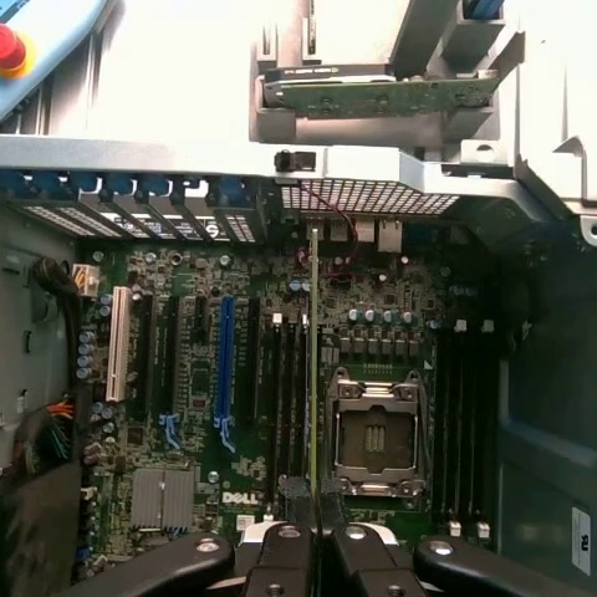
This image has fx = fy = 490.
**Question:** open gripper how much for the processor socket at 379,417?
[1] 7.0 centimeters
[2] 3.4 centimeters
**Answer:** 1

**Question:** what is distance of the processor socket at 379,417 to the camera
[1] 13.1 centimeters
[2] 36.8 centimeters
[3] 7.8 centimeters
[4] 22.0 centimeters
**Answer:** 2

